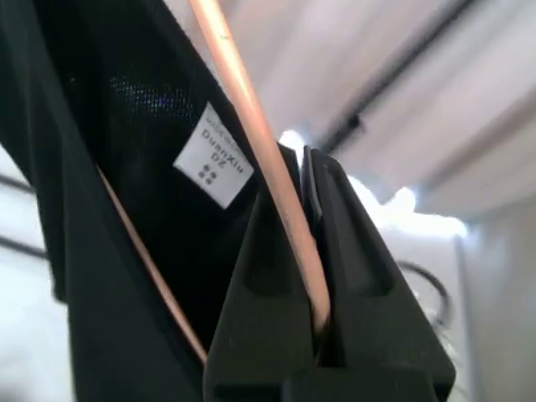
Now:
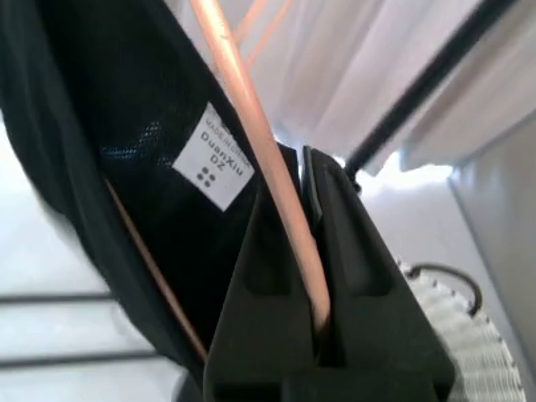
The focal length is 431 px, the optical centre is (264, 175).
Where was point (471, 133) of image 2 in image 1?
[490, 193]
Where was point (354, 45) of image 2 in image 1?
[402, 59]
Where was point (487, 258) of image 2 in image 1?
[469, 320]
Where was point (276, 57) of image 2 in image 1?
[327, 49]
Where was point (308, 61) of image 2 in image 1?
[355, 63]
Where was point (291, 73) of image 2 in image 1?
[335, 70]
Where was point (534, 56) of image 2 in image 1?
out of view
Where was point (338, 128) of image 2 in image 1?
[364, 143]
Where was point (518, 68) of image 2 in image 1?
out of view
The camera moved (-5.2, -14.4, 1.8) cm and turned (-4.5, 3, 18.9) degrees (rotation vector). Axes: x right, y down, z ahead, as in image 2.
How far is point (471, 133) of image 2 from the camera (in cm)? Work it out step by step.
In image 1: (490, 193)
Lens distortion: small
With the camera's turn undone = (490, 193) rotated by (4.5, -3, -18.9) degrees = (452, 91)
Shift in y = 91 - 133 = -42 px
Pixels from centre = 91 - 175 = -84 px
Depth = (focal length · move down - pixels from centre · move ahead) / shift = (431 · (-14.4) - (-84) · 1.8) / (-42) = (-6206.4 - (-151.2)) / (-42) = -6055.2 / (-42) = 144.2 cm
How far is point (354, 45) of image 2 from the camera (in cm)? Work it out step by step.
In image 1: (402, 59)
Lens distortion: small
With the camera's turn undone = (402, 59) rotated by (4.5, -3, -18.9) degrees = (330, -12)
Shift in y = -12 - 45 = -57 px
Pixels from centre = -12 - 175 = -187 px
Depth = (focal length · move down - pixels from centre · move ahead) / shift = (431 · (-14.4) - (-187) · 1.8) / (-57) = (-6206.4 - (-336.6)) / (-57) = -5869.8 / (-57) = 103.0 cm
